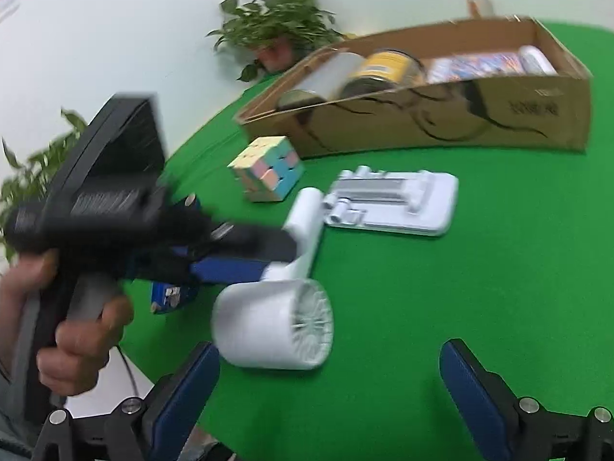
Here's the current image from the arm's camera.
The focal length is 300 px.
1. Given the potted plant seen at (280, 27) and the pastel puzzle cube, return the one closer to the camera.
The pastel puzzle cube.
2. What gripper opening do I need for the pastel puzzle cube in m?
Around 0.067 m.
3. what is distance of the cardboard box seen at (535, 112) to the camera
Use m.
Around 0.173 m.
4. how far the potted plant seen at (280, 27) from the cardboard box seen at (535, 112)
Use m.
Around 0.963 m.
